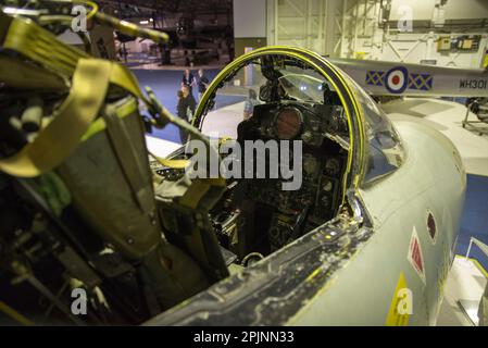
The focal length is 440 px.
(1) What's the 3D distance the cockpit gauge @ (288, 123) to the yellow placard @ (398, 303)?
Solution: 0.81 m.
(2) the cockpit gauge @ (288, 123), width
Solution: 0.13 m.
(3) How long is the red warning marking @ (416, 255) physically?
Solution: 0.17 m.
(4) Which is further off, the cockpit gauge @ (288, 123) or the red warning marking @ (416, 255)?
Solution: The cockpit gauge.
